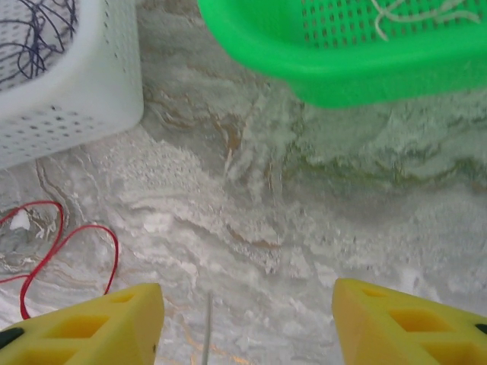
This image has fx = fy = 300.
Operator: How far is the marble at (68, 236) from where the picture was taken? A rough figure will do.
Robot: 230 mm
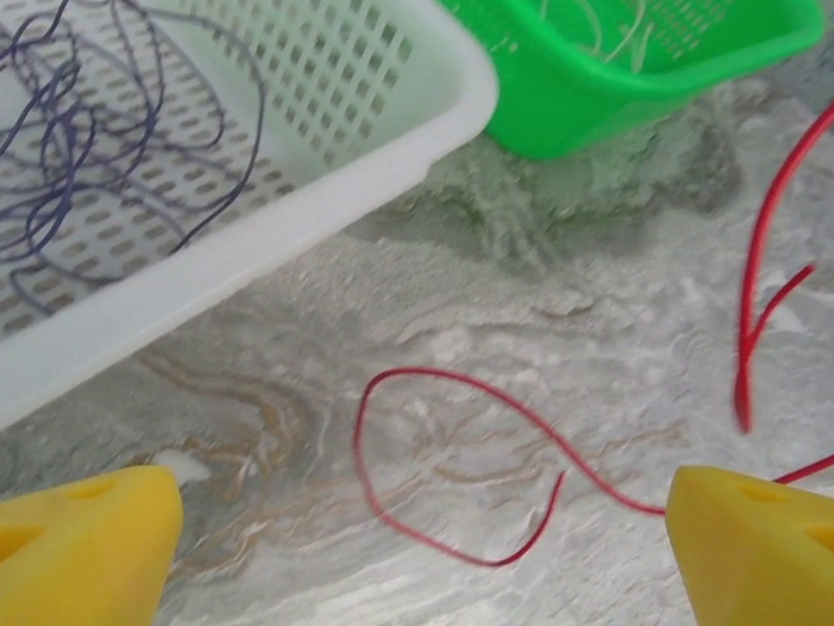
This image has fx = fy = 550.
Operator: How far is the green basket at (632, 81) from where the picture was taken? A rough figure will do.
Robot: 249 mm
